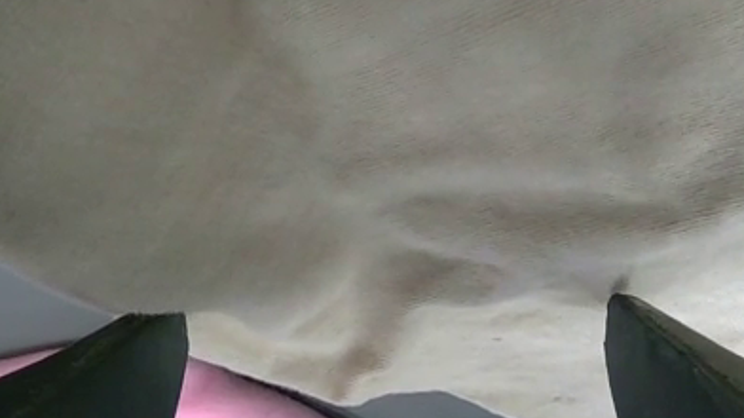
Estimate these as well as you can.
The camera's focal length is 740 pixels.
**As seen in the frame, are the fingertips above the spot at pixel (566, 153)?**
No.

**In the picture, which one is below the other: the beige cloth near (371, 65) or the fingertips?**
The fingertips.

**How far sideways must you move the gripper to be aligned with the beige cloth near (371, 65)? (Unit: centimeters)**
0.3 centimetres left.

